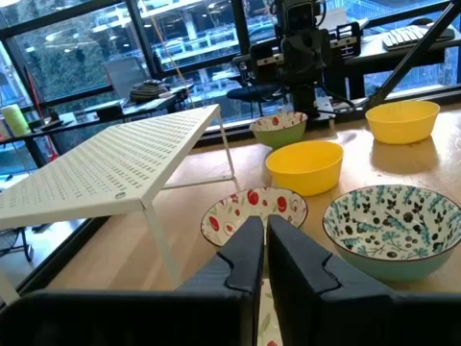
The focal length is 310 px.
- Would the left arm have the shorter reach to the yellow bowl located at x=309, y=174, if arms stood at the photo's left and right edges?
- no
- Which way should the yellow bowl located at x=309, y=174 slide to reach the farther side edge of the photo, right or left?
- left
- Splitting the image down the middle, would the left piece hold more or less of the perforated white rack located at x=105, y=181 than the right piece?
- more
